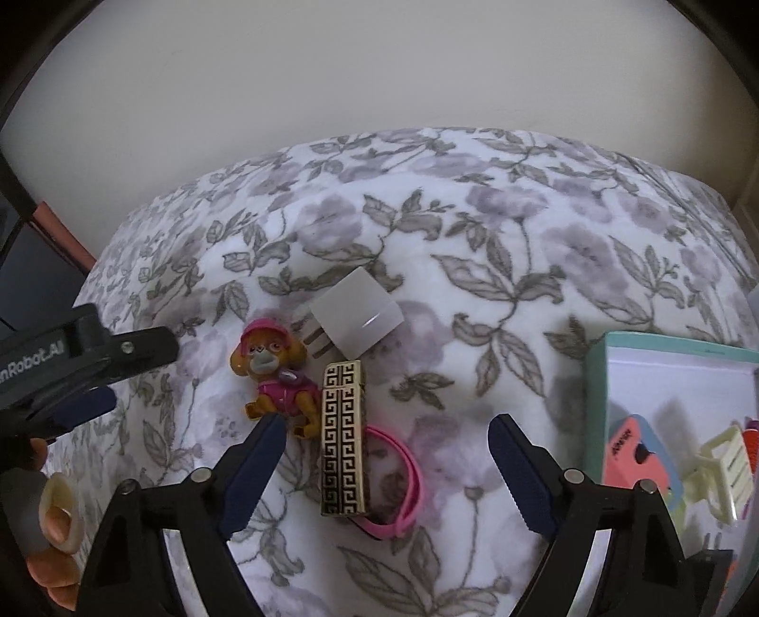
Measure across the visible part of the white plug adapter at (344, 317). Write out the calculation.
Real size ≈ 4.3 cm
Opposite edges: (325, 292), (369, 348)
Size in the image = √((369 − 325)² + (348 − 292)²) = 71 px
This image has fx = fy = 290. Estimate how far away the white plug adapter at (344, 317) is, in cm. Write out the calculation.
Distance = focal length × real size / size in the image = 290 × 4.3 / 71 = 17.6 cm
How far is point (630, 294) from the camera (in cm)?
15.3
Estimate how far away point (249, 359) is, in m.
0.16
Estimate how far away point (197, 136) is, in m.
0.35
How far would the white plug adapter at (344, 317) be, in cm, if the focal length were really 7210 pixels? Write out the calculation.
Distance = focal length × real size / size in the image = 7210 × 4.3 / 71 = 436.7 cm
